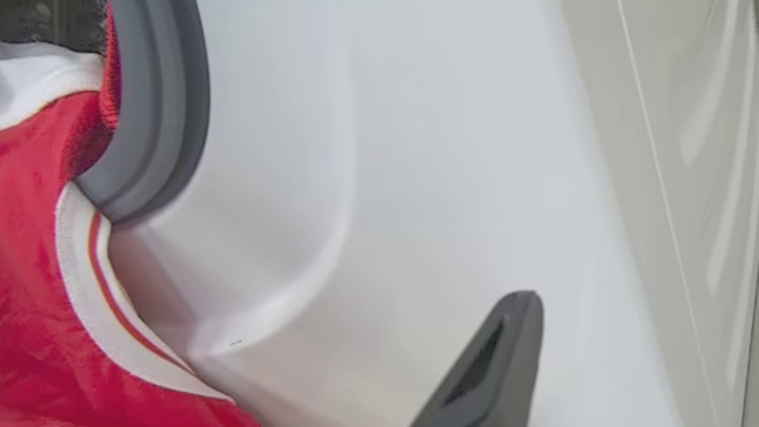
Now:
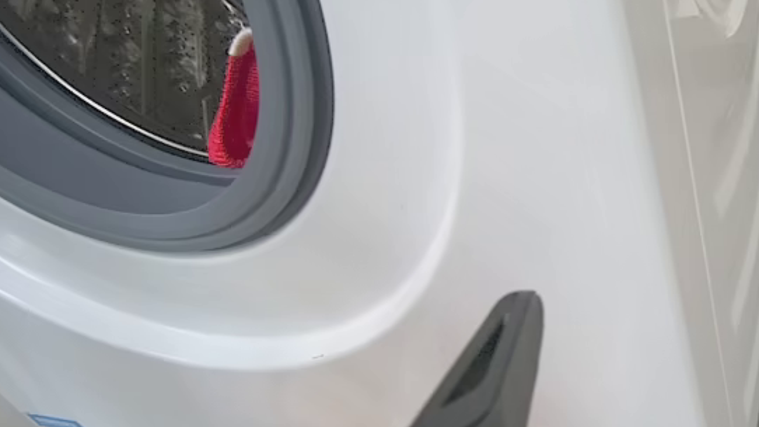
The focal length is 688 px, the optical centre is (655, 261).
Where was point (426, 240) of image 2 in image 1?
[333, 203]
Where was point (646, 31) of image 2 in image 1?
out of view
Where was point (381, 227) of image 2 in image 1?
[284, 191]
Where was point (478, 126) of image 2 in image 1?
[365, 56]
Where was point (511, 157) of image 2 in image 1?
[412, 94]
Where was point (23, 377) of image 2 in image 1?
out of view
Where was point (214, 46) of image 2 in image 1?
hidden
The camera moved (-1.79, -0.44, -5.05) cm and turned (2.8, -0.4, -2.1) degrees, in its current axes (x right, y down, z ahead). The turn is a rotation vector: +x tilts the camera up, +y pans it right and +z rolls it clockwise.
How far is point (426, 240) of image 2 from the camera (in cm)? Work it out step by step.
Same point in image 1: (333, 203)
Lens distortion: small
With the camera's turn undone = (333, 203) rotated by (-2.8, 0.4, 2.1) degrees = (342, 225)
Parallax in x = 342 - 426 = -84 px
Pixels from centre = 342 - 655 = -313 px
Depth = (focal length * move right - pixels from centre * move ahead) / parallax = (688 * (-1.79) - (-313) * (-5.05)) / (-84) = (-1231.52 - 1580.65) / (-84) = -2812.17 / (-84) = 33.5 cm
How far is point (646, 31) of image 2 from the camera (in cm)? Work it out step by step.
Same point in image 1: out of view, so can't triangulate
Estimated depth ≈ 25.2 cm
